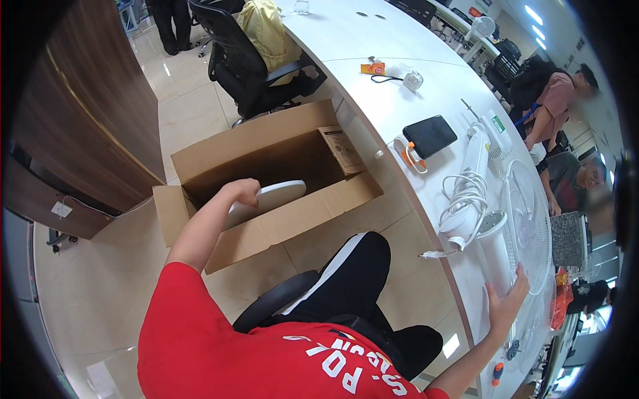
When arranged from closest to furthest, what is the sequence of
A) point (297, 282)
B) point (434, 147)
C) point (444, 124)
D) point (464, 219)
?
point (464, 219) → point (434, 147) → point (444, 124) → point (297, 282)

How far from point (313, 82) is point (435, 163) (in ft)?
2.331

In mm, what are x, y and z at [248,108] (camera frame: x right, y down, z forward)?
(-283, -381, 753)

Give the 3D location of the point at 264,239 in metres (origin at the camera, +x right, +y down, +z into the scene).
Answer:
(-0.144, 0.106, 0.544)

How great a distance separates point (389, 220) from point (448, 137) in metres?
0.843

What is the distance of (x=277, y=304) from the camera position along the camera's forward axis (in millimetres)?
464

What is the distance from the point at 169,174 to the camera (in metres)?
1.062

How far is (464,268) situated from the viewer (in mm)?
355

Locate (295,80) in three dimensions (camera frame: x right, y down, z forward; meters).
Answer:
(-0.099, -0.566, 0.835)

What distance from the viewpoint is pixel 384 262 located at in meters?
0.614

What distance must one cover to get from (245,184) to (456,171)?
0.551 metres

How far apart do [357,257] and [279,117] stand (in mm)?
504

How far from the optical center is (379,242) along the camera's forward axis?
636 mm

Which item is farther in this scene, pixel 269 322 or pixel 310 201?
pixel 310 201

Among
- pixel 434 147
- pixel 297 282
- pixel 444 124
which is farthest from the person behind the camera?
pixel 297 282

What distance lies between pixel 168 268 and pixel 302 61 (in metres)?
0.778

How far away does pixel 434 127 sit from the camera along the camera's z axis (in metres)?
0.392

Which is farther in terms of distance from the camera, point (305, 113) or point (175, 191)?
point (305, 113)

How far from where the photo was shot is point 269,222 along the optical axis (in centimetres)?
57.3

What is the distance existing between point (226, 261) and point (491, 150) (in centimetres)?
82.8

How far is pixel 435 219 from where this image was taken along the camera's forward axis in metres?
0.371

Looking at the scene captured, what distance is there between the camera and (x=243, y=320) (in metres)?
0.430

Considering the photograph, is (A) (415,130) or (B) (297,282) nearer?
(A) (415,130)
